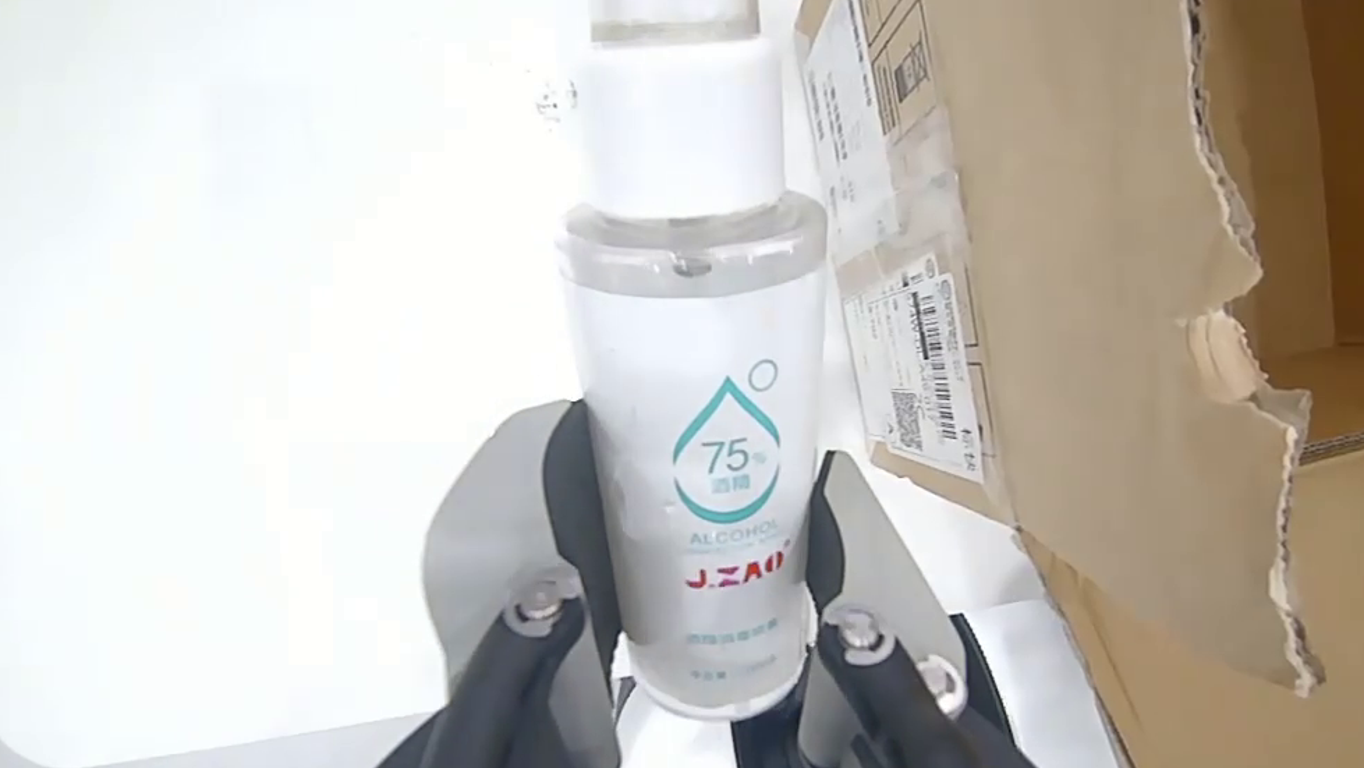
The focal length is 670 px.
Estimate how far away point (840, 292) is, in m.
0.345
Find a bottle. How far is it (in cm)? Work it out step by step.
Pixel: (694, 278)
Opposite edges: (565, 225), (825, 232)
Size in pixels = √((825 − 565)² + (232 − 225)²) = 260 px
Actual size ≈ 3.7 cm
Distance from the camera = focal length × actual size / size in pixels = 670 × 3.7 / 260 = 9.5 cm
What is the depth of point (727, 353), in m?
0.093
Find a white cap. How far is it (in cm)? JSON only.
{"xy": [682, 103], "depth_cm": 8.2}
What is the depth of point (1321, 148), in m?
0.360
